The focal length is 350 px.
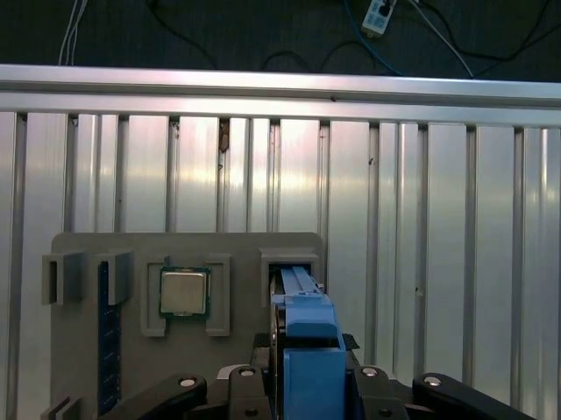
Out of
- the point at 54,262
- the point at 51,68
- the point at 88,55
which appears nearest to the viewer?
the point at 54,262

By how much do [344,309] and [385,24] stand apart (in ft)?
3.700

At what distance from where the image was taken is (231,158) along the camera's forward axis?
0.275 metres

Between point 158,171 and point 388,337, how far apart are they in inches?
8.88

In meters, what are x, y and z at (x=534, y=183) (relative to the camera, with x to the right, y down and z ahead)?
(0.209, -0.026, 0.281)

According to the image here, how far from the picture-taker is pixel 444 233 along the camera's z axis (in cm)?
27.9

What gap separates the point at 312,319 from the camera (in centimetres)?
12.2

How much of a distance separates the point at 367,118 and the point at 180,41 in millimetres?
1038

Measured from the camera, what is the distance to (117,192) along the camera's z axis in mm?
274

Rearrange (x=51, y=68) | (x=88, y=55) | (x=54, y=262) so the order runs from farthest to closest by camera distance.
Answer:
(x=88, y=55)
(x=51, y=68)
(x=54, y=262)

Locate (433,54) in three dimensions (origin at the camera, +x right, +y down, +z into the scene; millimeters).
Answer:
(510, -531, 1137)

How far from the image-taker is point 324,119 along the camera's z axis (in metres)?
0.278

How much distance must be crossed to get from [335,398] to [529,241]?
0.252 metres

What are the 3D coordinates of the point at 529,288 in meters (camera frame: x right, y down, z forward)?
(0.203, 0.059, 0.279)

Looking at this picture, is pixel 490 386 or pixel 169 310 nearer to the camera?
pixel 169 310

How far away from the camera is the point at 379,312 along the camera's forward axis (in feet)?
0.905

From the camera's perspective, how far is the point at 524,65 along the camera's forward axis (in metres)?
1.149

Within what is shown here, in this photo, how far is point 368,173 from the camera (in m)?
0.279

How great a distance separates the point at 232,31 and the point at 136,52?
318mm

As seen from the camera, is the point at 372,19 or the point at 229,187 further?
the point at 372,19

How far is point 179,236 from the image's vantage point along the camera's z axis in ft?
0.869

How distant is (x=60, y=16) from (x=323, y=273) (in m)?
1.318

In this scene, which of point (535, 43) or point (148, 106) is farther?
point (535, 43)
